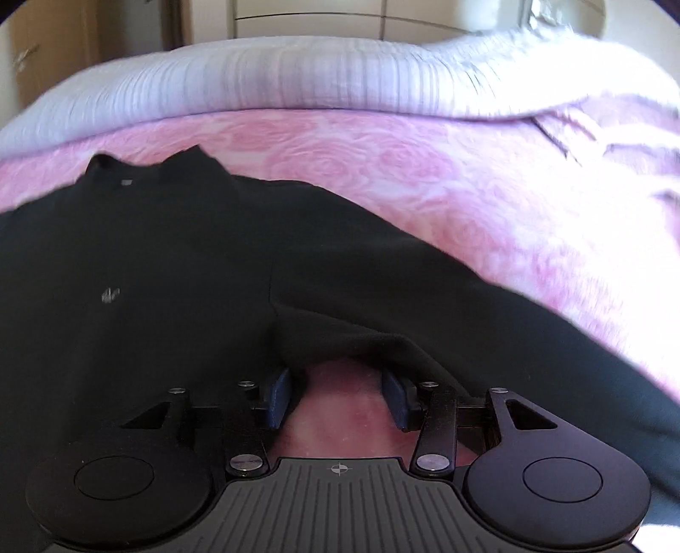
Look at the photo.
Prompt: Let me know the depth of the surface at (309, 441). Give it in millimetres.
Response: around 133 millimetres

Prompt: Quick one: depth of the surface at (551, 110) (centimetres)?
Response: around 36.2 centimetres

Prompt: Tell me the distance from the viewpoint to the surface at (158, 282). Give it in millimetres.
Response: around 157 millimetres

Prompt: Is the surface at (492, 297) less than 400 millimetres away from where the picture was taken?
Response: yes

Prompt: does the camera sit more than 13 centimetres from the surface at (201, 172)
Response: yes

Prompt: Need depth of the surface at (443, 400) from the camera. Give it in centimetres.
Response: around 8.8 centimetres

